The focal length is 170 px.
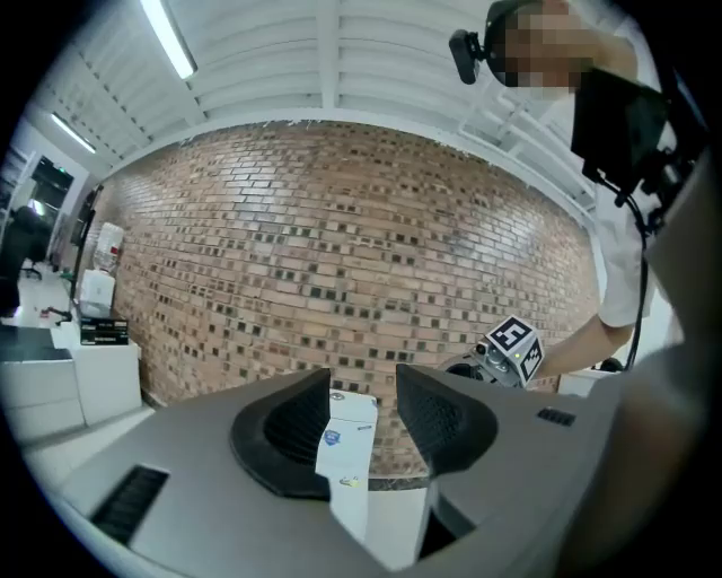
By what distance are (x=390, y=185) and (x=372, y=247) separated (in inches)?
17.47

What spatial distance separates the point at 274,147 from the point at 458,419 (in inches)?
61.33

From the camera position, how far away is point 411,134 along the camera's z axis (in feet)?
3.55

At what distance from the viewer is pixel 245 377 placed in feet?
2.34

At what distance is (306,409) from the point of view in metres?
0.07

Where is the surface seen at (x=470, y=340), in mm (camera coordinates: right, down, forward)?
(595, 313, 828)

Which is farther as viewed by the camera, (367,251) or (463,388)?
(367,251)

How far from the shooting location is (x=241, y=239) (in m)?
0.83

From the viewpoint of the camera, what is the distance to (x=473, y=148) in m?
1.11

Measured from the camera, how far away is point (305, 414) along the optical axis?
6.5cm

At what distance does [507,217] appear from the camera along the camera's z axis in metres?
1.01

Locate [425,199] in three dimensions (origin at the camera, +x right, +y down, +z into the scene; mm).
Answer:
(388, -530, 963)

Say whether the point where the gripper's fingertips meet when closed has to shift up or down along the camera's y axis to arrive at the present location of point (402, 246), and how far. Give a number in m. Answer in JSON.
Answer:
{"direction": "up", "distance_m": 0.255}

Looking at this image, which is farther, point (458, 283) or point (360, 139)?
point (360, 139)

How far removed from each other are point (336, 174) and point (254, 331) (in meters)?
1.02

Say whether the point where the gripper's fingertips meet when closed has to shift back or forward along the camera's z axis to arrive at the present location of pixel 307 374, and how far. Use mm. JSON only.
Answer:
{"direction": "back", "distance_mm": 27}

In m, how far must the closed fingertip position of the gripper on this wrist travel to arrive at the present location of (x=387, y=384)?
0.80

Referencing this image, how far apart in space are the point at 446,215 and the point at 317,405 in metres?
1.14

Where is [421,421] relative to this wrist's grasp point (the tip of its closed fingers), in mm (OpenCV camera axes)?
(21, 16, -41)

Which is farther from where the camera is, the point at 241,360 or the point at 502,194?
the point at 502,194

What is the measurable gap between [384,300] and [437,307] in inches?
11.29

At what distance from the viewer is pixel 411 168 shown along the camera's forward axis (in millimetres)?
1003

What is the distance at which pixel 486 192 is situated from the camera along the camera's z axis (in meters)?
1.03

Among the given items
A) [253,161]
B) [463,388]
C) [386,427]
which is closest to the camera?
[463,388]

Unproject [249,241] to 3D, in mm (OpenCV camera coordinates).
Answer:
(-636, -241, 834)

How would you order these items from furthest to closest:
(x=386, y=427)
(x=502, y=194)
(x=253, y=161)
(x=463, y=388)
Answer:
(x=502, y=194) → (x=253, y=161) → (x=386, y=427) → (x=463, y=388)

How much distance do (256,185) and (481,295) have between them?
60.62 inches
